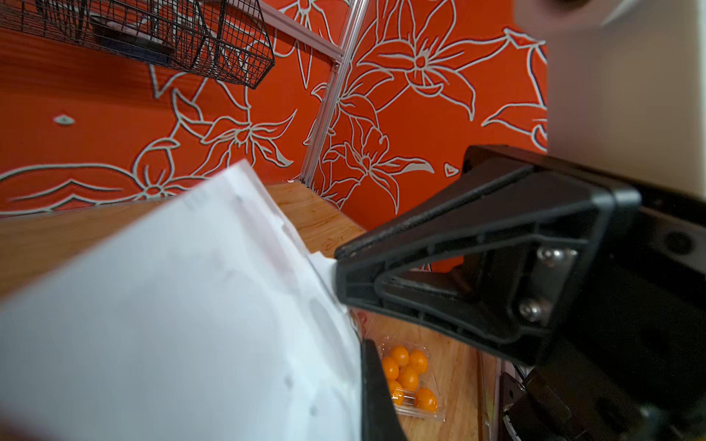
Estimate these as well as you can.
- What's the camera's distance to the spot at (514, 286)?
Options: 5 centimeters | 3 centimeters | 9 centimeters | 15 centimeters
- 9 centimeters
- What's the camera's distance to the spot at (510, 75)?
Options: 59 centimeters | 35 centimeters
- 59 centimeters
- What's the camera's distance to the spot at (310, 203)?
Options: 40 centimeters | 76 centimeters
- 76 centimeters
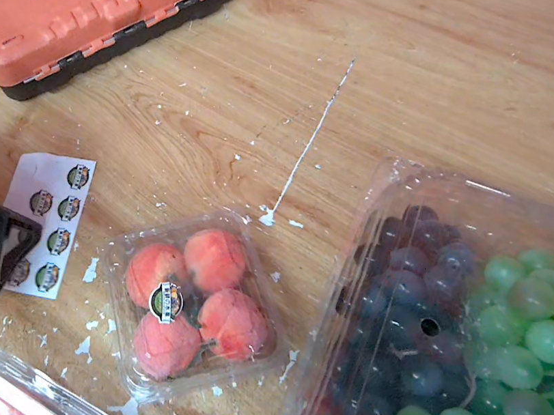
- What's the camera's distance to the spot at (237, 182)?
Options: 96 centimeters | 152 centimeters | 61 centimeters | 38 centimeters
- 38 centimeters
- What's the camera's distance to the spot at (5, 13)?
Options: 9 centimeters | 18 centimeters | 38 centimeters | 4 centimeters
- 38 centimeters
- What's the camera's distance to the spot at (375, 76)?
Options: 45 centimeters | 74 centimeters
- 45 centimeters
